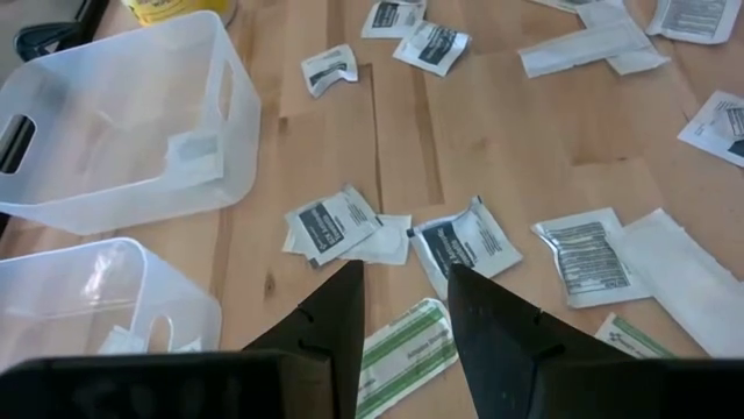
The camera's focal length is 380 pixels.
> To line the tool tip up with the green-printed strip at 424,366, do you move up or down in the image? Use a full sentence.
To face the green-printed strip at 424,366 head-on, the arm should shift in its camera frame down.
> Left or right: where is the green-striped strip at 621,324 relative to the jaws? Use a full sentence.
The side of the gripper that the green-striped strip at 621,324 is on is the right.
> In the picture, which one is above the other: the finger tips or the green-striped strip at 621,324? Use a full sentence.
In the picture, the finger tips are above the green-striped strip at 621,324.
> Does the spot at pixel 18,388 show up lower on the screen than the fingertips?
Yes.
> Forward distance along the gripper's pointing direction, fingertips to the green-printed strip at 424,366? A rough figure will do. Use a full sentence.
The forward offset of the green-printed strip at 424,366 from the gripper's fingertips along the gripper's axis is 8 centimeters.
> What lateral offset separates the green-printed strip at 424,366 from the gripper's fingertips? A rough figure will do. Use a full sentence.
Centering the tool tip on the green-printed strip at 424,366 calls for a sideways translation of 2 centimeters to the right.
